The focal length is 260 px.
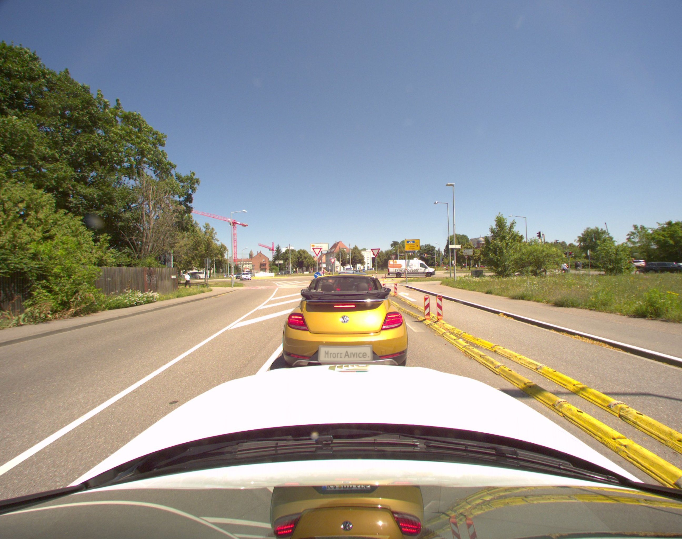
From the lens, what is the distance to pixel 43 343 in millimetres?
6390

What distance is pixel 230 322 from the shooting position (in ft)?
26.1

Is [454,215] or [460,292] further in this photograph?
[454,215]

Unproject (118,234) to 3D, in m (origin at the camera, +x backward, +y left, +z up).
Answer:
(-16.59, 14.76, 2.17)

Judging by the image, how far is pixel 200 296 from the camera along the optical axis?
17.8 metres

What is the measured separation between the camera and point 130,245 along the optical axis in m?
18.0

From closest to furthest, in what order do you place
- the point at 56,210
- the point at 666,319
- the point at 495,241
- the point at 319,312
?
the point at 319,312 < the point at 666,319 < the point at 56,210 < the point at 495,241

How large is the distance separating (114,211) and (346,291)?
17814 millimetres

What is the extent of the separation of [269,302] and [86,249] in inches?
359

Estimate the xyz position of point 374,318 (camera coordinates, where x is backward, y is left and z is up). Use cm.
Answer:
(-340, -38, -66)

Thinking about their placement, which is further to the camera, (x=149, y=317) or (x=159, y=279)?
(x=159, y=279)

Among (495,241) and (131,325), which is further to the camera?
(495,241)

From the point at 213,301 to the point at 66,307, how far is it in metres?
6.10

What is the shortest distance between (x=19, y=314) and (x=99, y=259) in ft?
16.2

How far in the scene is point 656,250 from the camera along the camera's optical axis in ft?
162

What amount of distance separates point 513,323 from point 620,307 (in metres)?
2.90

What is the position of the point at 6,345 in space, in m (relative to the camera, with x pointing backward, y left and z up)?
(-6.38, 8.47, -1.93)

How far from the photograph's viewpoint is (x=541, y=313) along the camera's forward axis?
759 centimetres

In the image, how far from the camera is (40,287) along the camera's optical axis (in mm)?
9297

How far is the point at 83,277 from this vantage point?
1113cm

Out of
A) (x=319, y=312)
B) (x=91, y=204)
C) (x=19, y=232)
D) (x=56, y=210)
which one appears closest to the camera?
(x=319, y=312)

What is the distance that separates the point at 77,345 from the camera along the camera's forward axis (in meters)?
6.00

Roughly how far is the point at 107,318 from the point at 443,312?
1221 centimetres
